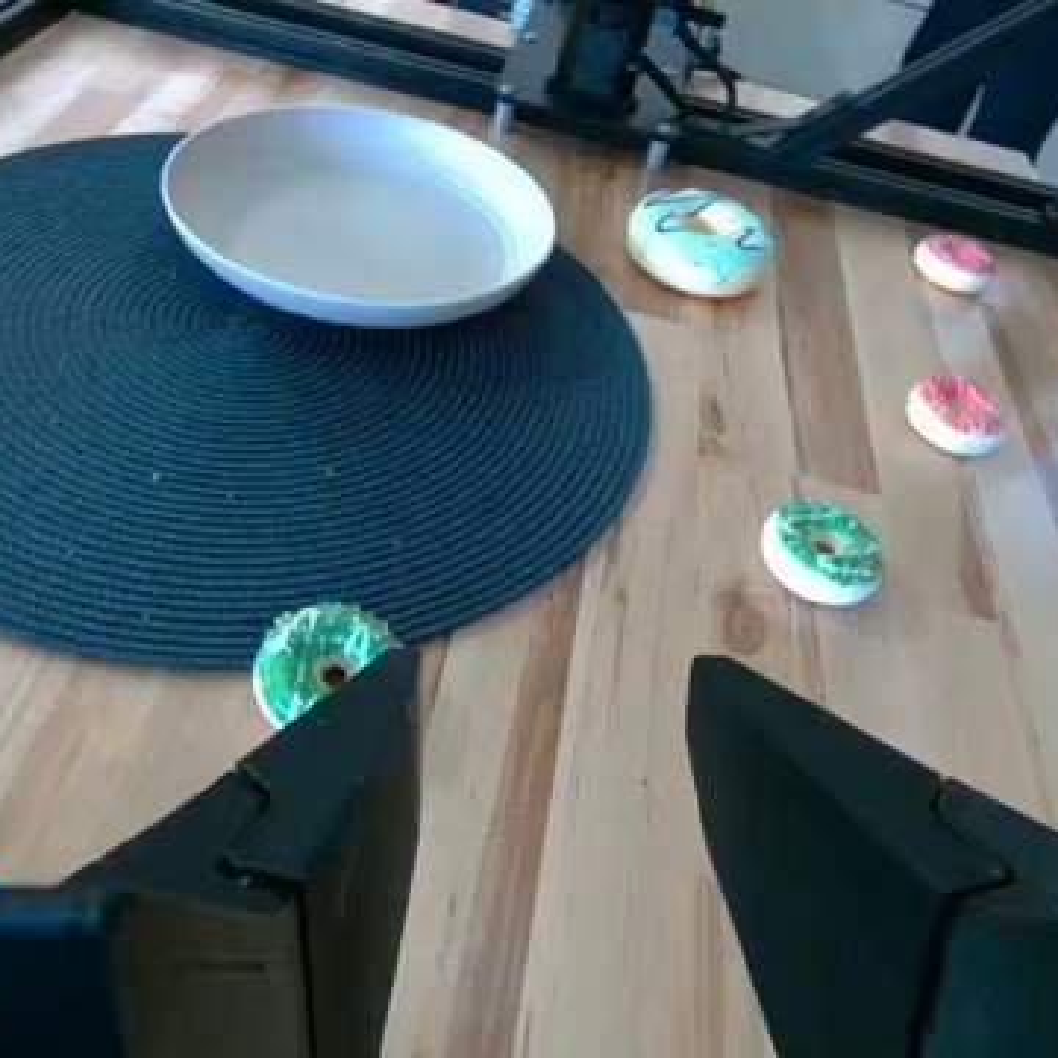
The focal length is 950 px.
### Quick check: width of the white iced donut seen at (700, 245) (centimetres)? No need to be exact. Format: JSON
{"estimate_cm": 8}

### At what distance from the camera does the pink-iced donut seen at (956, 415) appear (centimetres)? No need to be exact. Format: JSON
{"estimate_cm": 48}

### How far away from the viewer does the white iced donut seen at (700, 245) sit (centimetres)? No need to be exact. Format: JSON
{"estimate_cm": 53}

